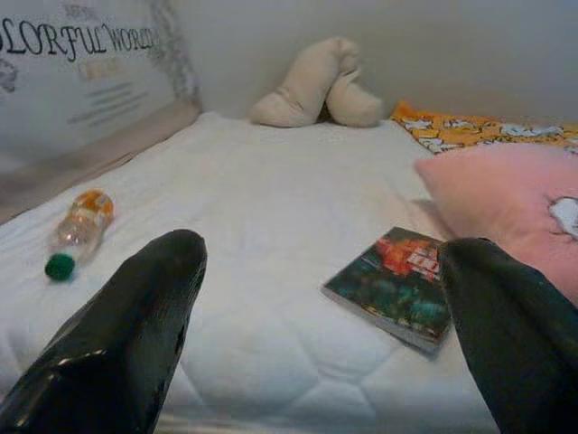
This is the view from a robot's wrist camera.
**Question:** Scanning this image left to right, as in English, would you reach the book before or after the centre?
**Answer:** After.

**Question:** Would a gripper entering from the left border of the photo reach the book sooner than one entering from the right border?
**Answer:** No.

